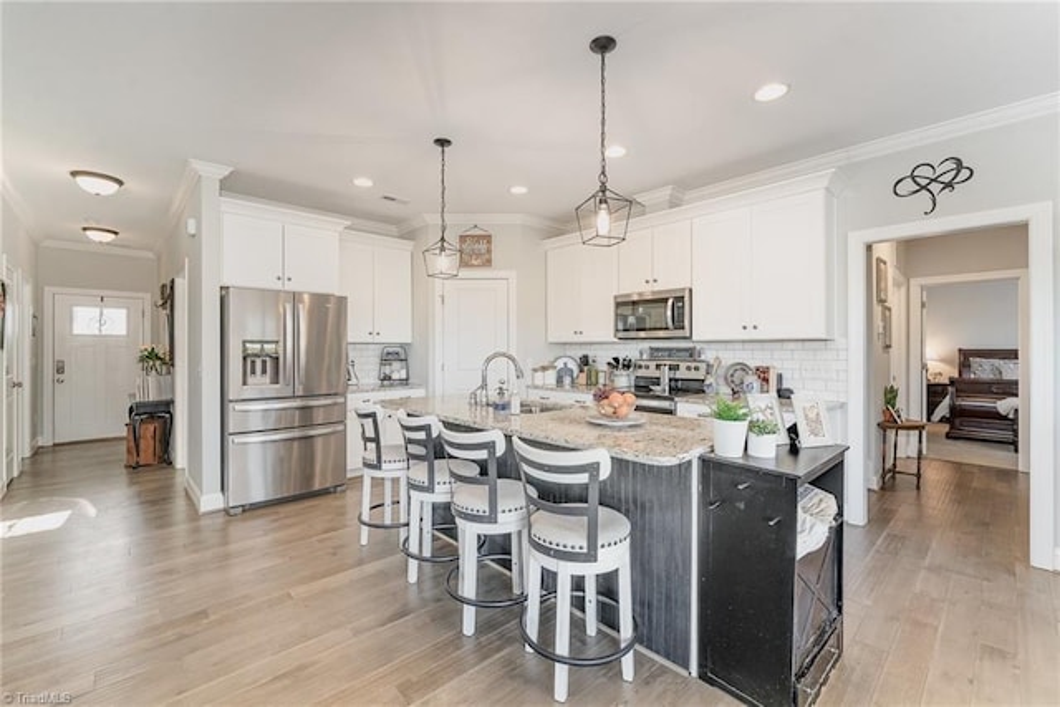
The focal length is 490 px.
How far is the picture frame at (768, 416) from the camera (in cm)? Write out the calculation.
Edges: (769, 392), (778, 444)
True span: about 20.7 cm
Span in pixels = sqrt((778 - 769)^2 + (444 - 392)^2) = 53 px
Distance from the camera = focal length * true span / span in pixels = 490 * 20.7 / 53 = 191.4 cm
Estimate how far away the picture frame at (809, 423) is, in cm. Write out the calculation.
Edges: (806, 394), (817, 447)
True span: about 21.8 cm
Span in pixels = sqrt((817 - 806)^2 + (447 - 394)^2) = 54 px
Distance from the camera = focal length * true span / span in pixels = 490 * 21.8 / 54 = 197.8 cm
